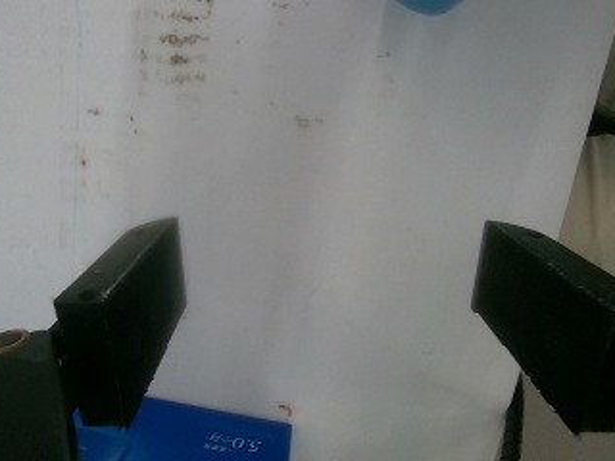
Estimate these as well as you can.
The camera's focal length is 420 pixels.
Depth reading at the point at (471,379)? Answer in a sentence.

The distance between the lens and the point at (471,379) is 27.5 cm.

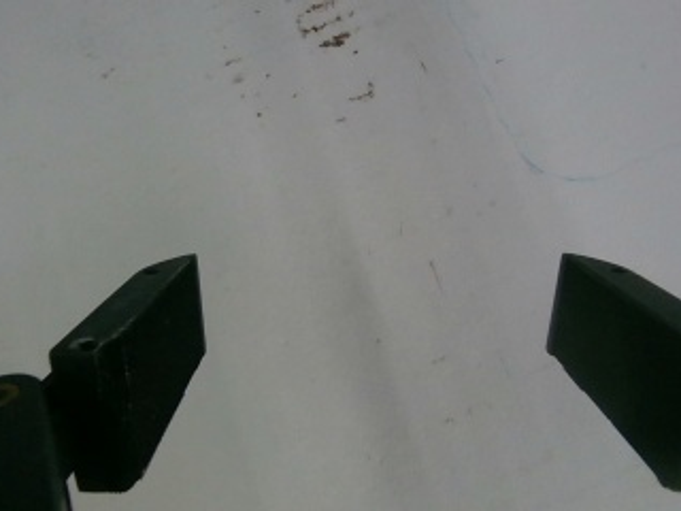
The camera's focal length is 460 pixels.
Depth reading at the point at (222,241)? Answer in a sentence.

The distance between the lens and the point at (222,241) is 22.3 cm.

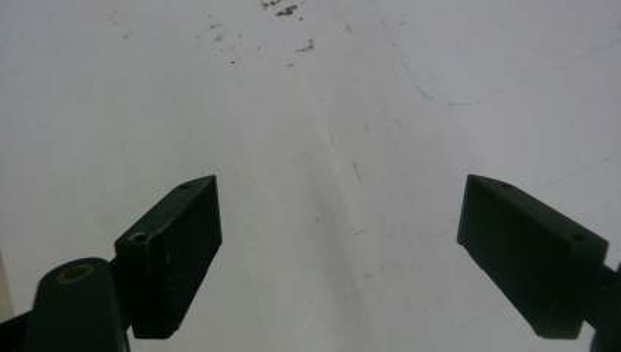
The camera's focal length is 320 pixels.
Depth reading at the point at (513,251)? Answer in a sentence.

The distance between the lens and the point at (513,251) is 7.9 cm.

